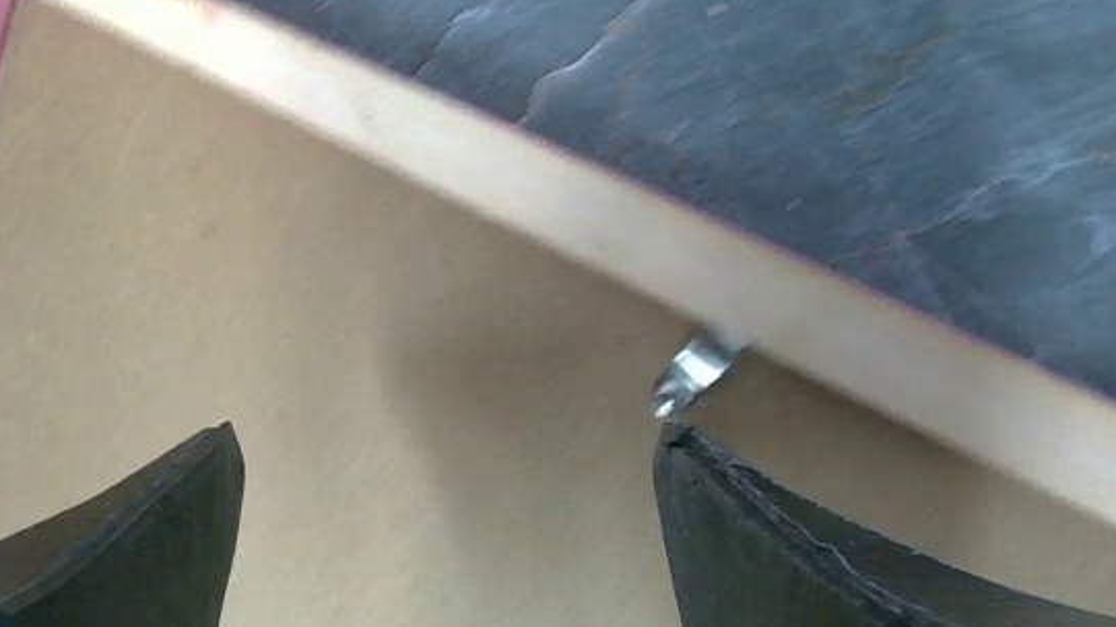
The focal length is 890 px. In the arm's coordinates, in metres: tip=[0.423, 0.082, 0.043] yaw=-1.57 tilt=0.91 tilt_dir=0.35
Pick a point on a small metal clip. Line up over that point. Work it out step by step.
Small metal clip: pixel (700, 364)
Spot straight below the gripper: (512, 422)
Offset right in the image ≈ 0.037 m
Offset up in the image ≈ 0.013 m
Image right, in the arm's axes = (cos(yaw), sin(yaw)) = (cos(-1.57), sin(-1.57)) = (0.001, -1.000)
Image up, in the arm's axes = (-sin(yaw), cos(yaw)) = (1.000, 0.001)
Move = offset right × image right + offset up × image up = 0.037 × (0.001, -1.000) + 0.013 × (1.000, 0.001) = (0.013, -0.037) m
Goal = tip + move = (0.423, 0.082) + (0.013, -0.037) = (0.436, 0.045) m
Length of the move = √(0.013² + (-0.037)²) = 0.039 m
Lined up before moving (within 0.02 m)? 0.039 ≥ 0.02, so no
